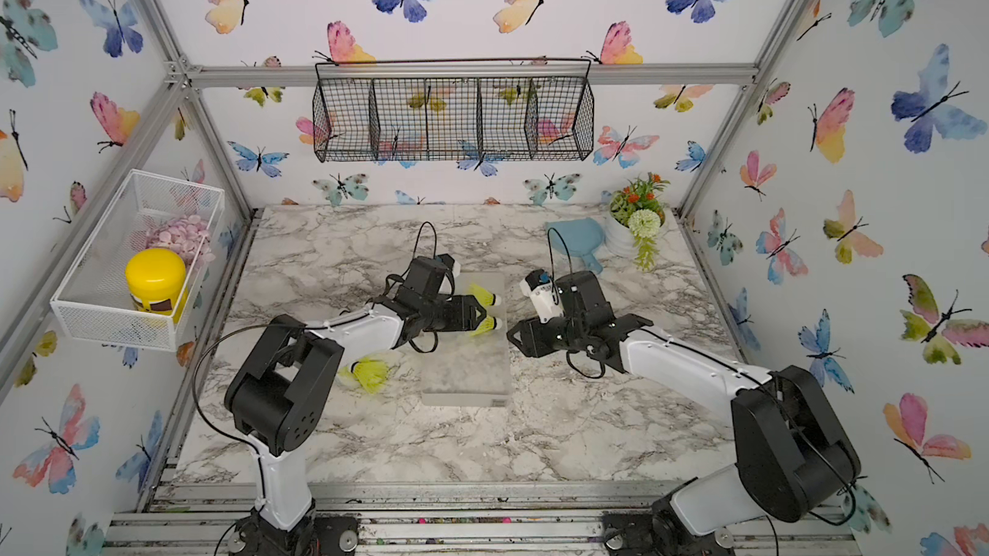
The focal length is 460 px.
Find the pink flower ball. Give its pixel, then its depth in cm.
(189, 236), 70.5 cm
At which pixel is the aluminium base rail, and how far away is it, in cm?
(416, 526), 78.1 cm
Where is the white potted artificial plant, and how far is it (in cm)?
(637, 212), 101.5 cm
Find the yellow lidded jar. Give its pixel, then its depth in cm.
(156, 278), 64.1 cm
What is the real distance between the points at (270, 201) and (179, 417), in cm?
57.2
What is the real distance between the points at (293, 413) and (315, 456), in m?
0.414
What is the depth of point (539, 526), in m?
0.776
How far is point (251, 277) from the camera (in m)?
1.107
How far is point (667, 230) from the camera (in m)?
1.198
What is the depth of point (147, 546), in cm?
76.4
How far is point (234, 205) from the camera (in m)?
1.207
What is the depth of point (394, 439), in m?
0.863
